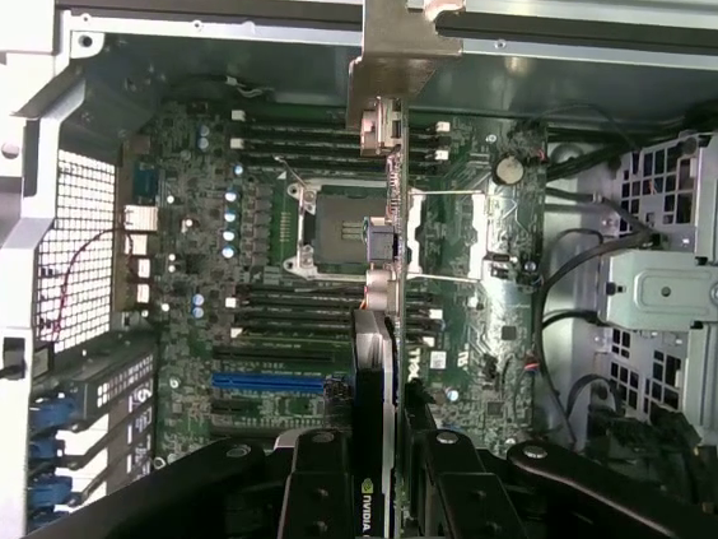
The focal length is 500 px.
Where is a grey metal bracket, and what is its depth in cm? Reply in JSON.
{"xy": [654, 291], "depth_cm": 30.0}
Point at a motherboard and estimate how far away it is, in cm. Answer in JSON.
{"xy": [265, 193], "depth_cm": 37.1}
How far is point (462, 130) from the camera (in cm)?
37.4
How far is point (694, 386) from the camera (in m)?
0.31
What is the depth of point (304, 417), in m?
0.38
